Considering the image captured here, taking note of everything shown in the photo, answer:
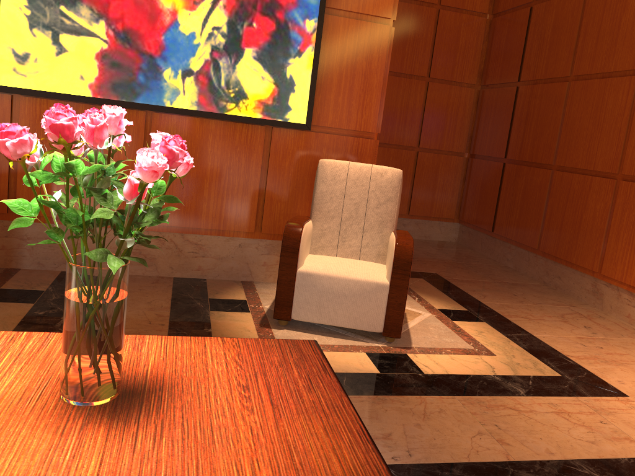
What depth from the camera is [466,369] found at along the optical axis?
2876 mm

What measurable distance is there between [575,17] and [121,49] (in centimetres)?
390

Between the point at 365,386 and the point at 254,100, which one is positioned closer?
the point at 365,386

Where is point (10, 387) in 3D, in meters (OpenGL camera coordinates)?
(-0.63, -0.35, -1.13)

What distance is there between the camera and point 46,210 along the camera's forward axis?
3.57m

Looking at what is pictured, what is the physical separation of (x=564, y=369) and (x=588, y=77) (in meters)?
2.80

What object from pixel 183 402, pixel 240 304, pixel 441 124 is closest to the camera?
pixel 183 402

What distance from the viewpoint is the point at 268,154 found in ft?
12.6

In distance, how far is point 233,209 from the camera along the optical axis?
384 centimetres

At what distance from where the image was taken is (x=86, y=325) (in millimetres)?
1063

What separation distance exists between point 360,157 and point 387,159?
95.1 inches

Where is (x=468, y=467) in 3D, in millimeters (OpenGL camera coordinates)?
(547, -912, -1992)

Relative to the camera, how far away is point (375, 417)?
2.27 metres

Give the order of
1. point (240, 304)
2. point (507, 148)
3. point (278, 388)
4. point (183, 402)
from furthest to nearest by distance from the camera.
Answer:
point (507, 148)
point (240, 304)
point (278, 388)
point (183, 402)

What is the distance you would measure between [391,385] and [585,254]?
9.05 ft

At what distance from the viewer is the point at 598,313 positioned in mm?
4304

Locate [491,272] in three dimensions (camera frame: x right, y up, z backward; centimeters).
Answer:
(168, -54, -530)

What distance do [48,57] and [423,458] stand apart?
121 inches

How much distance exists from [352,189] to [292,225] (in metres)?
0.52

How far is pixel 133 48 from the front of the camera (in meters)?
3.46

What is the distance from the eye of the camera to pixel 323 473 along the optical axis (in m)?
0.98

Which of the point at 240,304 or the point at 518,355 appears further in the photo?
the point at 240,304

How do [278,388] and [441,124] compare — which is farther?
[441,124]
